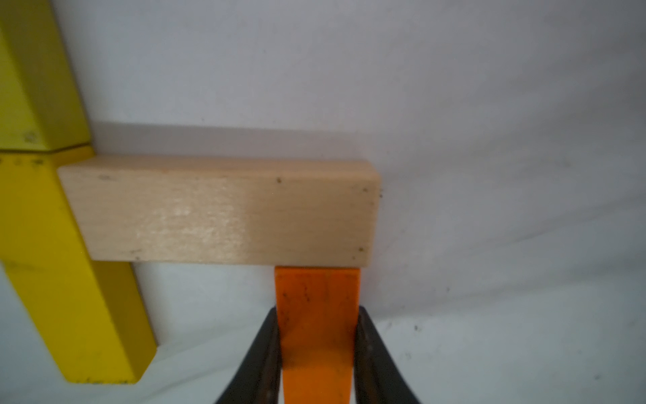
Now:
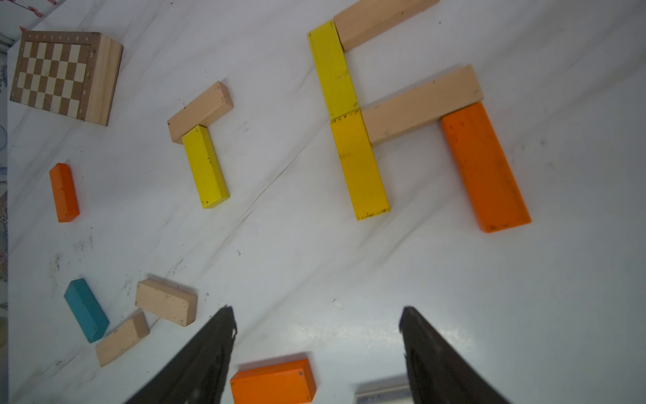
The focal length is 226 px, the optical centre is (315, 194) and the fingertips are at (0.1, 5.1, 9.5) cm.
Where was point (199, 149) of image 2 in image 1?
out of view
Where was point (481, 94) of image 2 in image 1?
[367, 256]
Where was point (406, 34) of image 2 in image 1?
out of view
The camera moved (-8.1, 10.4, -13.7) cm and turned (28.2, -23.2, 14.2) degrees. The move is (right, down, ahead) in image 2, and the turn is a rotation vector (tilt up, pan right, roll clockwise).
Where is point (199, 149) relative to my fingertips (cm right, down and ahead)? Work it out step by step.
Same point in image 1: out of view, so can't triangulate
Depth by eye ≈ 26.7 cm
Right of the camera ≈ -13.8 cm
Down from the camera ≈ -5.0 cm
From the fingertips = (right, down, depth) − fingertips = (-13.8, -5.0, 26.7) − (0.1, 5.1, 9.5) = (-13.9, -10.1, 17.2) cm
Between the fingers? no
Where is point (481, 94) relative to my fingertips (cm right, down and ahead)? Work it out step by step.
Same point in image 1: (367, 256)
Lens distortion: small
With the camera's turn undone = (367, 256) rotated by (-28.2, 23.2, -14.2) degrees = (572, 409)
Shift in y = 409 − 94 = 315 px
Pixels from centre = 409 − 194 = 215 px
Depth = (focal length × move down − pixels from centre × move ahead) ÷ shift = (226 × 10.4 − 215 × (-13.7)) ÷ 315 = (2350.4 − (-2945.5)) ÷ 315 = 5295.9 ÷ 315 = 16.8 cm
Right of the camera ≈ 12.4 cm
Down from the camera ≈ -7.0 cm
From the fingertips = (right, down, depth) − fingertips = (12.4, -7.0, 16.8) − (0.1, 5.1, 9.5) = (12.3, -12.1, 7.3) cm
Between the fingers? no
